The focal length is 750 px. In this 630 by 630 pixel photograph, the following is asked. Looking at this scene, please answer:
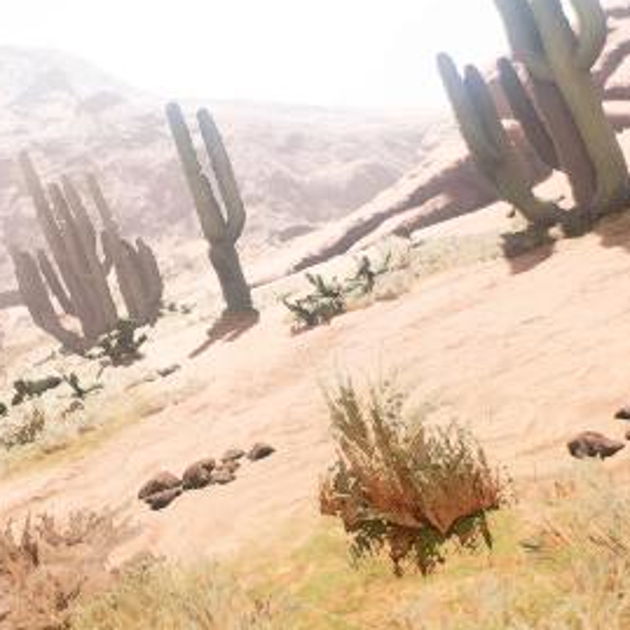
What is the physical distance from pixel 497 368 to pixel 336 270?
9696mm

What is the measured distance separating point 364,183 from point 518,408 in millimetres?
47061

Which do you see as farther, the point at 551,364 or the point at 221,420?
the point at 221,420

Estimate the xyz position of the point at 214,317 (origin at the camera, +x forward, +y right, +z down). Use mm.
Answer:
(12185, -1703, 27)

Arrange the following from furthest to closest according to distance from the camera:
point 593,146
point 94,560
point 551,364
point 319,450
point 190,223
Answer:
point 190,223 → point 593,146 → point 551,364 → point 319,450 → point 94,560

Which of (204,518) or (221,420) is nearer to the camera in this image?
(204,518)

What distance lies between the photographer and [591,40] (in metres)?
7.65

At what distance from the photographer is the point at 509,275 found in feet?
23.5

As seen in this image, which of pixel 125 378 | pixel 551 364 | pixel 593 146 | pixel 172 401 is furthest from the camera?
pixel 125 378

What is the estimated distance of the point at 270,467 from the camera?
369 centimetres

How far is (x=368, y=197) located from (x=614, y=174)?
1630 inches

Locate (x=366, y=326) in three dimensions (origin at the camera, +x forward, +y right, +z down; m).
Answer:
(6.98, 0.40, 0.09)

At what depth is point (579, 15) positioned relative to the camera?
7614 mm

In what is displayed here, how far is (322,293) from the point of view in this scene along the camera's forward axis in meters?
9.07

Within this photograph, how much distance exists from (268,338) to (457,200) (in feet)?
29.5

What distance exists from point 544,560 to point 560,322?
2.76m

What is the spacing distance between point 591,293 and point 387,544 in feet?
10.5

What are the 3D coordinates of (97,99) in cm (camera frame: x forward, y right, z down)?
(6485, -1989, -1968)

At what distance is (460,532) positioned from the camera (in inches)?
94.4

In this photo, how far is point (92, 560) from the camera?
94.7 inches

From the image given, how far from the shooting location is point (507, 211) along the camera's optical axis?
1319 cm

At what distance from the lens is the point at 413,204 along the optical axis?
678 inches

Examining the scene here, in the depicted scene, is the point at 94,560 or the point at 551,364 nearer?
the point at 94,560
